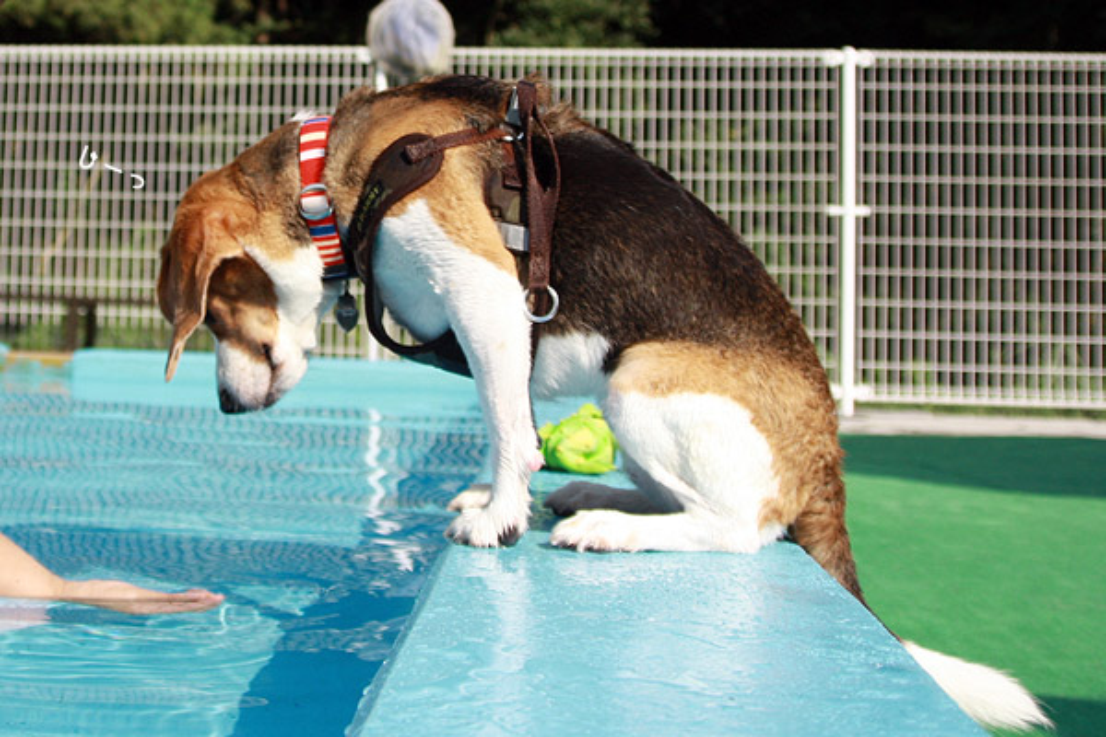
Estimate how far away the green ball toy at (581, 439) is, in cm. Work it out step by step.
Edges: (538, 438), (614, 438)
Real size ≈ 25.8 cm
Size in the image = 614 − 538 = 76 px
Focal length ≈ 1100 px
Depth = focal length × real size ÷ size in the image = 1100 × 25.8 ÷ 76 = 373.4 cm
